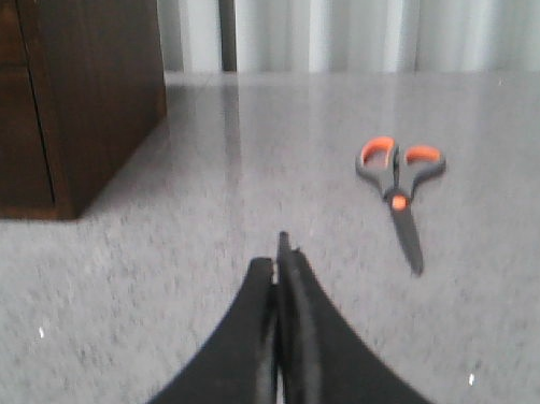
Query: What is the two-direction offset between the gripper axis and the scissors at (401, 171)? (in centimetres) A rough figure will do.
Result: 11 to the right, 10 down
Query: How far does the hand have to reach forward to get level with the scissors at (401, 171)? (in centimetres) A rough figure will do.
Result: 32
